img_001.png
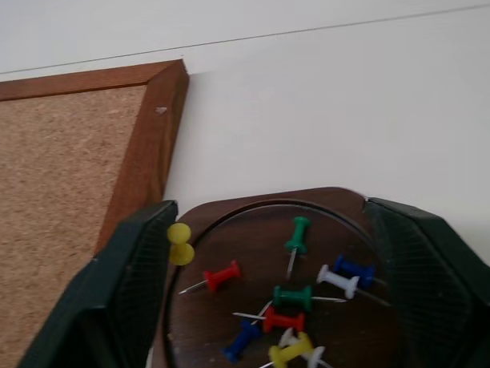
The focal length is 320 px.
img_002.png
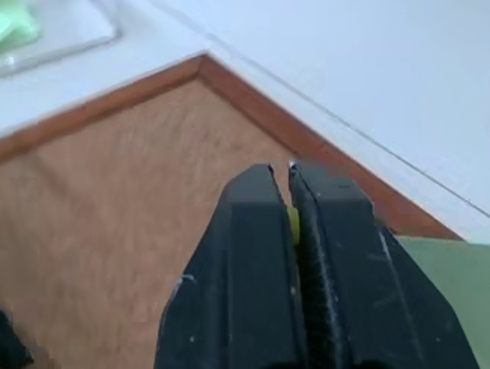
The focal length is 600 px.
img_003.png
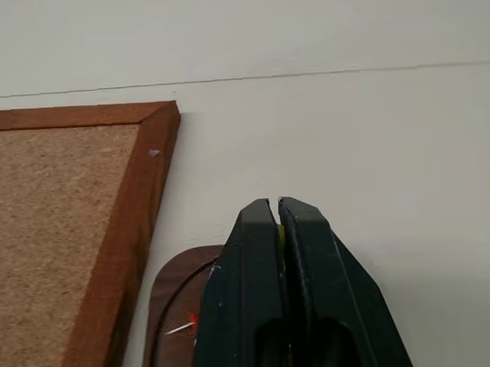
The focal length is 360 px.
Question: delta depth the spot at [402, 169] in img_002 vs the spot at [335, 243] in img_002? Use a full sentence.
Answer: With the spot at [335, 243] in img_002 set to zero depth, the spot at [402, 169] in img_002 sits at 207 mm.

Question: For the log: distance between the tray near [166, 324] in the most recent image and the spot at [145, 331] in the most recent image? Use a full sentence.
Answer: The distance separating the tray near [166, 324] in the most recent image and the spot at [145, 331] in the most recent image is roughly 17 mm.

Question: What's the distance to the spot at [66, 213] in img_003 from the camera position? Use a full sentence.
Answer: The spot at [66, 213] in img_003 appears at a camera distance of 187 mm.

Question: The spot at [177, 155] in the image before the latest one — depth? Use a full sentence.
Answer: As far as I can tell, the spot at [177, 155] in the image before the latest one is 286 mm from the camera.

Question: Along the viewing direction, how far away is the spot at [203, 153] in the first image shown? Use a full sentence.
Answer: The distance between the camera and the spot at [203, 153] in the first image shown comes out to 166 mm.

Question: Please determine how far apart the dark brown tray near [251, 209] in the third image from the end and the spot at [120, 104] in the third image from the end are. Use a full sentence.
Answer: In the real scene, the dark brown tray near [251, 209] in the third image from the end and the spot at [120, 104] in the third image from the end are separated by 111 mm, point to point.

